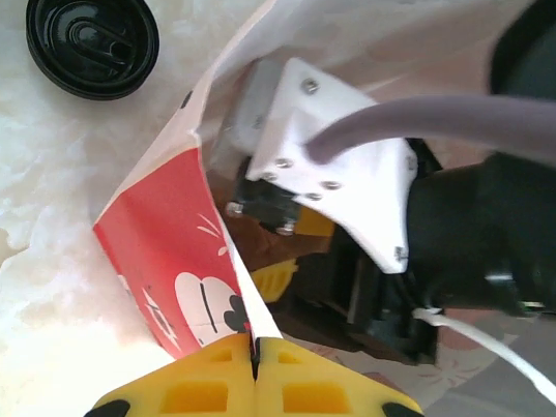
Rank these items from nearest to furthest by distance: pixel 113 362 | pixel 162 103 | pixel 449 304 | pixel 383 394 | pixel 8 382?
1. pixel 383 394
2. pixel 449 304
3. pixel 8 382
4. pixel 113 362
5. pixel 162 103

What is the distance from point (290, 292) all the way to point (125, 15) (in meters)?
0.25

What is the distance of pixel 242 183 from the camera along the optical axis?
13.2cm

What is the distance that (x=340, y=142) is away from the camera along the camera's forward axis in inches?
4.32

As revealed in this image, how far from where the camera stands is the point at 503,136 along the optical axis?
7.0 cm

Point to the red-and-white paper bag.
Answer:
(156, 252)

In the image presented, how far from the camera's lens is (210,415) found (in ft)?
0.20

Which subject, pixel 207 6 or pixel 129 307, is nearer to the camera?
pixel 129 307

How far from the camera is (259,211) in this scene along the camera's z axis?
14.2 cm

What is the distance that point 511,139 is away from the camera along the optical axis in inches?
2.71

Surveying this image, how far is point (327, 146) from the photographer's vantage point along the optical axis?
4.50 inches

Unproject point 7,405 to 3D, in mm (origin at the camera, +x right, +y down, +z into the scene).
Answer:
(-182, 133, 260)

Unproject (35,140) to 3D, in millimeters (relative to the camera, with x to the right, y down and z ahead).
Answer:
(-177, -50, 286)

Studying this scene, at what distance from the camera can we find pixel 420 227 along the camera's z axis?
15.3cm

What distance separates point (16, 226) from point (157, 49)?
0.17m

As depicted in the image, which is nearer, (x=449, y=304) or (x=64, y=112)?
(x=449, y=304)

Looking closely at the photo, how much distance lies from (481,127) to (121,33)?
302 mm

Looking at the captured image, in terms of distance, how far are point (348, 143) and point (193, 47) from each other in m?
0.30
